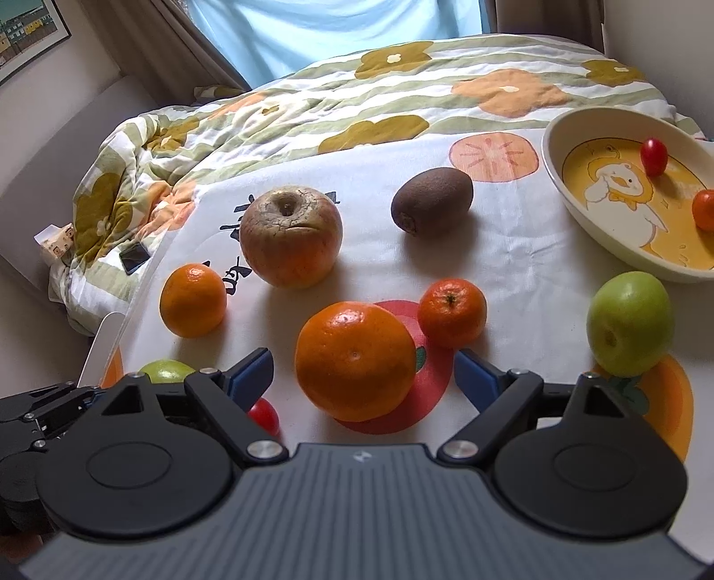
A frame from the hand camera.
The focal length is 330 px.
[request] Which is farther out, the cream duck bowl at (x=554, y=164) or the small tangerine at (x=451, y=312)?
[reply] The cream duck bowl
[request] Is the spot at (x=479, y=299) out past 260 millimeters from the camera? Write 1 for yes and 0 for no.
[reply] 0
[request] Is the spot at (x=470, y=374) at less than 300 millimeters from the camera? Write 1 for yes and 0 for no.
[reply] 1
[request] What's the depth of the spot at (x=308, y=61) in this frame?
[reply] 1372 millimeters
